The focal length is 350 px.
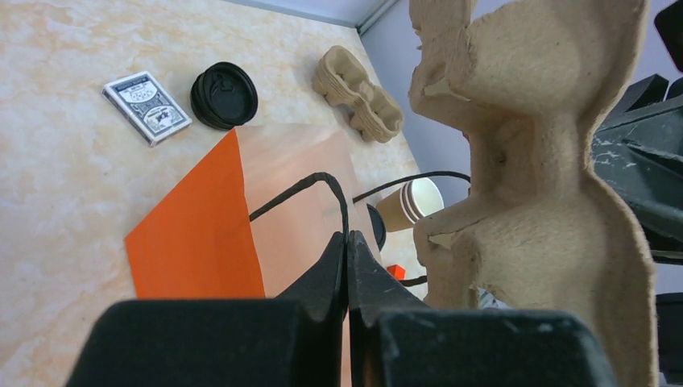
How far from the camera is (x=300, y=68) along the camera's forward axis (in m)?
0.713

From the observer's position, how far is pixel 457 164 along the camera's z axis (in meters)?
0.868

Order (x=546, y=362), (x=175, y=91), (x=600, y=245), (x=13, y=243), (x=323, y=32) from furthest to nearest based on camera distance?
(x=323, y=32) → (x=175, y=91) → (x=13, y=243) → (x=600, y=245) → (x=546, y=362)

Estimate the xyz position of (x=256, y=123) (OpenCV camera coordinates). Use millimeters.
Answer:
(-154, -118, 590)

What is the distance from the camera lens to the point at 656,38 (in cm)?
58.3

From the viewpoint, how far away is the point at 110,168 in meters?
0.420

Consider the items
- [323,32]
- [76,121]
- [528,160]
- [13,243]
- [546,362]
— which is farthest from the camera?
[323,32]

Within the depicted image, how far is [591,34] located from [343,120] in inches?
25.59

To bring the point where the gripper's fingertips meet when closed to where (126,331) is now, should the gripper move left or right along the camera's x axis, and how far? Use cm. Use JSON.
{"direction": "left", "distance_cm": 2.0}

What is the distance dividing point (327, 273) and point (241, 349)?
6.6 centimetres

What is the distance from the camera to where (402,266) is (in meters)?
0.700

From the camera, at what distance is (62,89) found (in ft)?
1.365

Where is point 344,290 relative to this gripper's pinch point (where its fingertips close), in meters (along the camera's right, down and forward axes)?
(-0.001, 0.008, -0.052)

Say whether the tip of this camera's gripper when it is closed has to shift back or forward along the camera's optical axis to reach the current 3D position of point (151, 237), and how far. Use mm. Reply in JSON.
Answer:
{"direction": "forward", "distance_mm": 193}

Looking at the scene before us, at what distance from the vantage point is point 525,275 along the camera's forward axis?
0.115m

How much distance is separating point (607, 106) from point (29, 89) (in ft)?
1.765

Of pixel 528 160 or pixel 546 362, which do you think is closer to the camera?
pixel 546 362

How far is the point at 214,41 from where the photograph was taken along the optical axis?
594 millimetres

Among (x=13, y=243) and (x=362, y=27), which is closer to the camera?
(x=13, y=243)

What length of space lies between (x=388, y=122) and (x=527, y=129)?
2.074 ft

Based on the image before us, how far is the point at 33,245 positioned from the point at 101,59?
10.09 inches

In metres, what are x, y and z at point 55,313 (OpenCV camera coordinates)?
(-0.290, 0.119, 0.343)

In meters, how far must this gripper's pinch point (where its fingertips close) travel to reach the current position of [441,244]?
0.042

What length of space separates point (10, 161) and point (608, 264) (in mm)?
506

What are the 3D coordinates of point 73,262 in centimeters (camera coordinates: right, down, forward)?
(-29.1, 7.3, 36.5)

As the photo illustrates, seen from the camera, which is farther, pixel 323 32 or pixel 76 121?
pixel 323 32

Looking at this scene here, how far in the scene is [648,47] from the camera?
0.591 metres
